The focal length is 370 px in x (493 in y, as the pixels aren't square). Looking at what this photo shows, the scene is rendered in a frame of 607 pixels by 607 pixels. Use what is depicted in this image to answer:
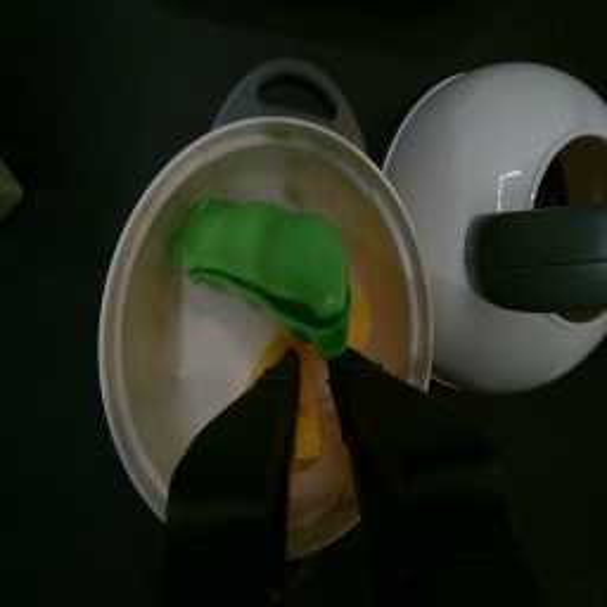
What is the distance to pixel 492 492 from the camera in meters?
0.071

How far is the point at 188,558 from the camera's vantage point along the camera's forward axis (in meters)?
0.068

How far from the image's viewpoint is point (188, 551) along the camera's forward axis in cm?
6.9

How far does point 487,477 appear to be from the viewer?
0.234 feet

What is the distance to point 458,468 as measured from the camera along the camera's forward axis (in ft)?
0.236

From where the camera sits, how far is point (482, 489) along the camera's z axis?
71mm

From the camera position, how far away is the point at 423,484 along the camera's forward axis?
0.071 metres

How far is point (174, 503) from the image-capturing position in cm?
6.9

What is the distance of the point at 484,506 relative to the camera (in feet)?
0.233
